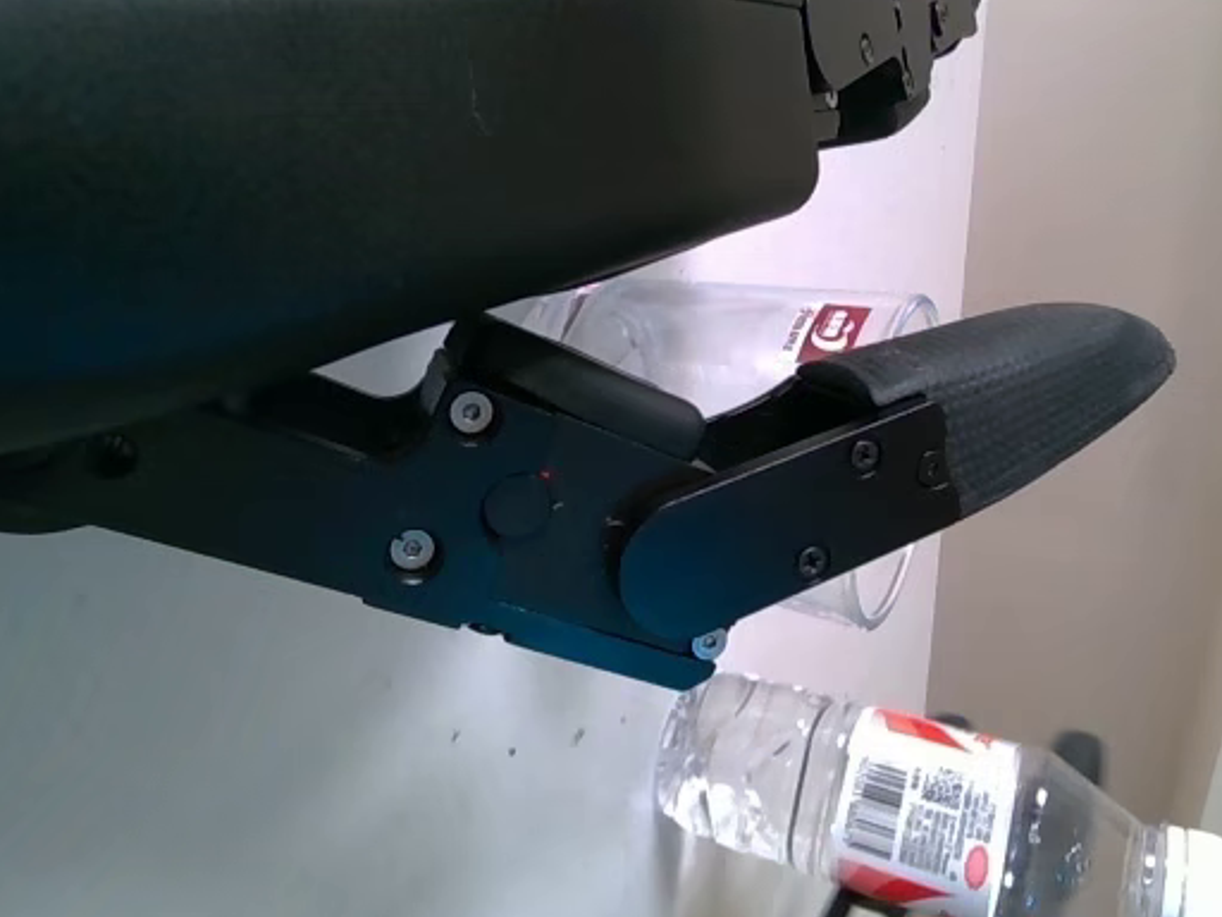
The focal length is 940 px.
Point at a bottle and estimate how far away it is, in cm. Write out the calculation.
Pixel: (924, 808)
Edge pixels: (923, 910), (977, 734)
Size in the image = sqrt((977 - 923)^2 + (910 - 734)^2) = 184 px
True size ≈ 5.6 cm
Depth = focal length * true size / size in the image = 940 * 5.6 / 184 = 28.6 cm
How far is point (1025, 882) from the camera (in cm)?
28.3
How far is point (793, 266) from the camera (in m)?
0.342
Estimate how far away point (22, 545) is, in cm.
13.1
